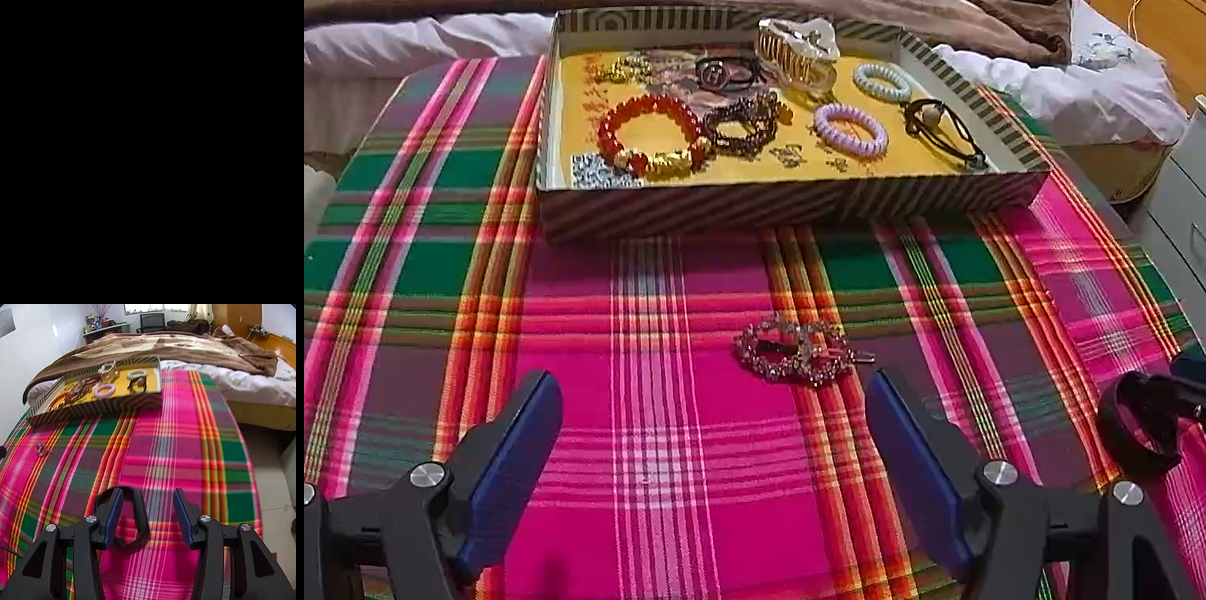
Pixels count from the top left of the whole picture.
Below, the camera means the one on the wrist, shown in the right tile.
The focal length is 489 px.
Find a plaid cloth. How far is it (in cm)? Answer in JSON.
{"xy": [683, 520], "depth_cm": 14.7}
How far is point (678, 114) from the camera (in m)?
0.301
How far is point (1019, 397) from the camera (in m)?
0.193
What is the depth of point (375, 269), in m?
0.198
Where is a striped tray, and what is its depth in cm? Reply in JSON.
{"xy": [784, 207], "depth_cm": 23.9}
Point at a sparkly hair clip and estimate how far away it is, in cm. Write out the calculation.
Location: (796, 351)
Edges: (799, 384), (809, 323)
Size in the image = √((809 − 799)² + (384 − 323)²) = 62 px
Real size ≈ 2.6 cm
Depth = focal length × real size ÷ size in the image = 489 × 2.6 ÷ 62 = 20.5 cm
